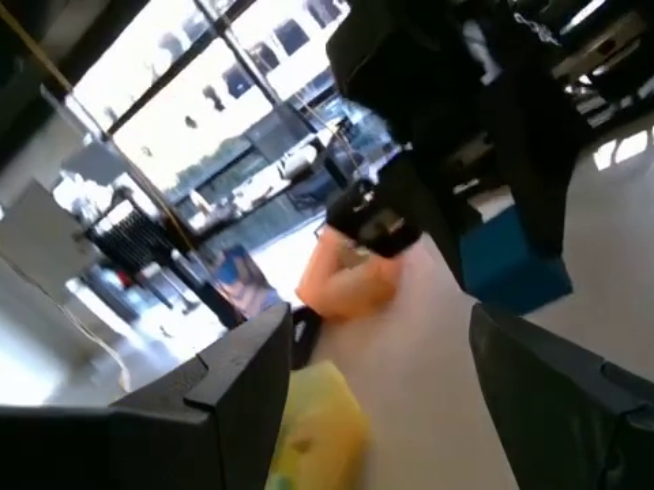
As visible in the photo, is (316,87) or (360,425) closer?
(360,425)

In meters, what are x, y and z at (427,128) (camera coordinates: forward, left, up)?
(0.229, -0.052, 0.060)

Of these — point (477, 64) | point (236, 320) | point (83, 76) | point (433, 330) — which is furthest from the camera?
point (83, 76)

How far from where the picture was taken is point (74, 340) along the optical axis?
3.961 meters

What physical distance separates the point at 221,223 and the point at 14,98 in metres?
2.382

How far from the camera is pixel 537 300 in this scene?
171 millimetres

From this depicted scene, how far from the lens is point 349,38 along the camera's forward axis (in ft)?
0.686

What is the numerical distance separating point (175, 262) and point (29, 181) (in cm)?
213.8

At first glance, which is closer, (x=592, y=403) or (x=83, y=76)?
(x=592, y=403)

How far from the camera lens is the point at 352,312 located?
0.577 meters

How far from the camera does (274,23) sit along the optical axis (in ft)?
10.115

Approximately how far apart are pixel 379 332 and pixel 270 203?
1675 millimetres

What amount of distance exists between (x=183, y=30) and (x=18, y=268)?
2.496 metres

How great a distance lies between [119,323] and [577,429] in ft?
15.260

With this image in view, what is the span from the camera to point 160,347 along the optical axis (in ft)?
12.648

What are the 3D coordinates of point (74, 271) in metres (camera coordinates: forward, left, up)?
(3.809, 2.190, -0.231)

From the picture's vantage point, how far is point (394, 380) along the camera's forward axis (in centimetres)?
43.8

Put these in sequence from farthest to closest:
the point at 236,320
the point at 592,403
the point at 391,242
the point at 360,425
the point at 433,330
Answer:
the point at 236,320
the point at 433,330
the point at 360,425
the point at 391,242
the point at 592,403

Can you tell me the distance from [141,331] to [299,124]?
102.79 inches

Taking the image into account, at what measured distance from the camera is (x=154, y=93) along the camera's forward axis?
10.942 feet

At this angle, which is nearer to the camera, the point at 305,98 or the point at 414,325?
the point at 414,325

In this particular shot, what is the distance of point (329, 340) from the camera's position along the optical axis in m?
0.572

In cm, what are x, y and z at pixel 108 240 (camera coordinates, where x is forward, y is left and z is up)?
(237.3, 117.8, 2.5)
